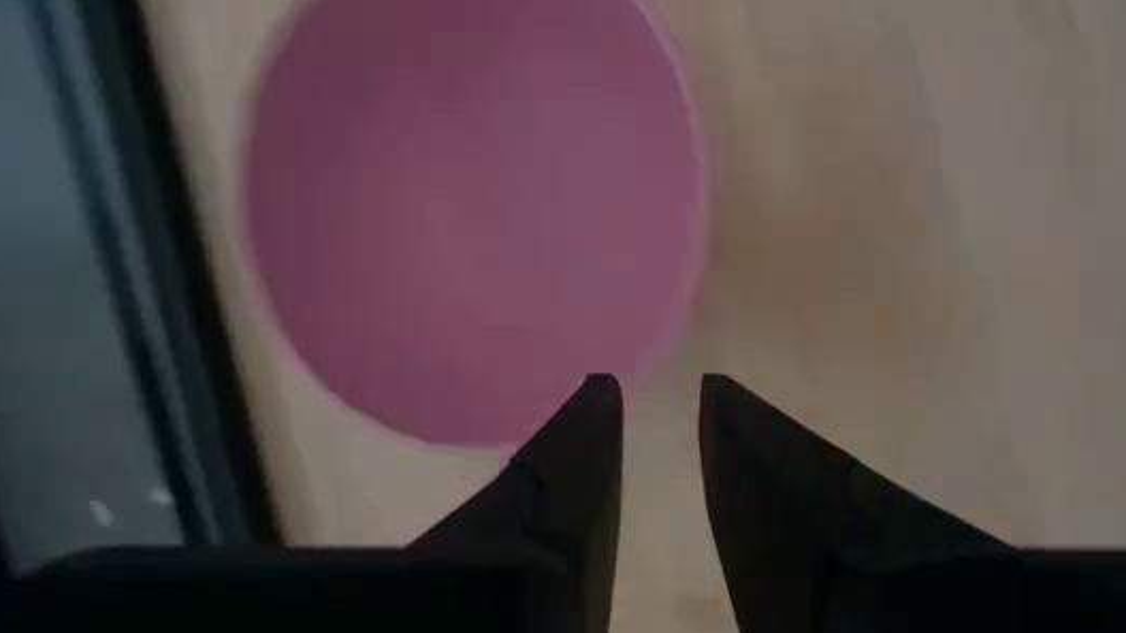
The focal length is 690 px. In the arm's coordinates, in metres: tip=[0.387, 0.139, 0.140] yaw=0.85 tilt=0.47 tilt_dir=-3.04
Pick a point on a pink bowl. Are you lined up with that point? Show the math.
Pink bowl: at (476, 163)
Where the gripper would land: (778, 328)
Gap right in the image ≈ -0.105 m
Gap up in the image ≈ 0.060 m
Image right, in the arm's axes = (cos(yaw), sin(yaw)) = (cos(0.85), sin(0.85)) = (0.660, 0.751)
Image up, in the arm's axes = (-sin(yaw), cos(yaw)) = (-0.751, 0.660)
Move = gap right · image right + gap up · image up = -0.105 · (0.660, 0.751) + 0.060 · (-0.751, 0.660) = (-0.114, -0.039) m
Target = tip + move = (0.387, 0.139) + (-0.114, -0.039) = (0.273, 0.100) m
Distance to move = √((-0.114)² + (-0.039)²) = 0.120 m
Lined up (within 0.02 m)? 0.120 ≥ 0.02, so no
